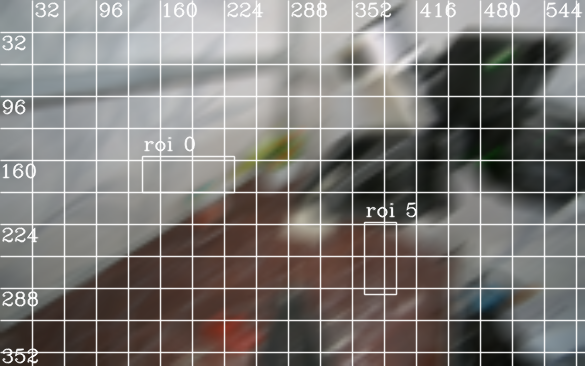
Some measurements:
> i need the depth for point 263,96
74.0 cm
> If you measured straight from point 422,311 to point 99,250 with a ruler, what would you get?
81.5 cm
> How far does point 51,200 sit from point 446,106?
65.7 cm
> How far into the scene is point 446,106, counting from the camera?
19.0 cm
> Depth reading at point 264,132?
83.1 cm
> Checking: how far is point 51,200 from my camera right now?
40.1 cm
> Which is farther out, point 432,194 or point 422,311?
point 422,311
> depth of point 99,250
50.7 cm
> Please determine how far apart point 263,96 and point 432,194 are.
69.0 cm
